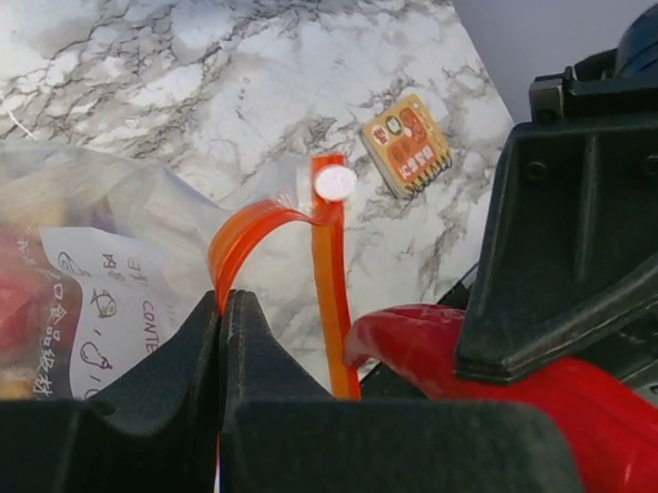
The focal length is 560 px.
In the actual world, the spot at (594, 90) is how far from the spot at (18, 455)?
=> Around 0.185m.
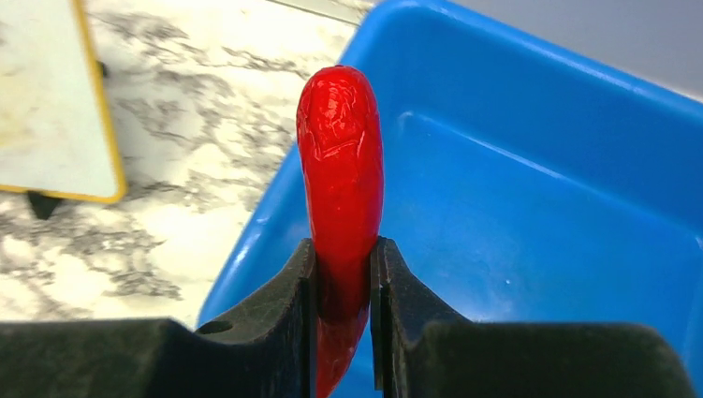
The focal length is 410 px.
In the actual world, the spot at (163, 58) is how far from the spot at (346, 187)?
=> Around 0.404m.
